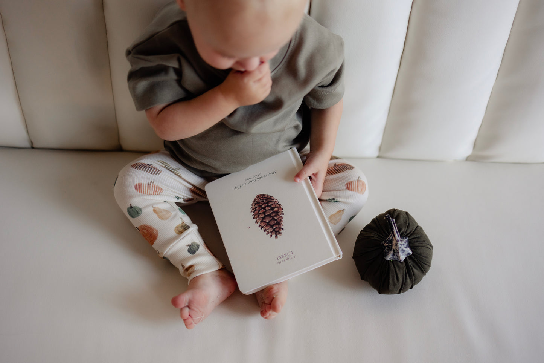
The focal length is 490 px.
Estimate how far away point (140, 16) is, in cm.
76.6
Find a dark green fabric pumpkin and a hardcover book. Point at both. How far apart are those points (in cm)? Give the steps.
Dark green fabric pumpkin: pixel (382, 248), depth ≈ 73.1 cm
Hardcover book: pixel (271, 222), depth ≈ 74.6 cm
Offset in the image plane ≈ 17.0 cm
Depth offset = 74.6 − 73.1 = 1.5 cm
Total distance = √(offset in the image plane² + depth offset²) = √(17.0² + 1.5²) = 17.1 cm
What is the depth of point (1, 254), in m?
0.756
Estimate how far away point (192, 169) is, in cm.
83.9
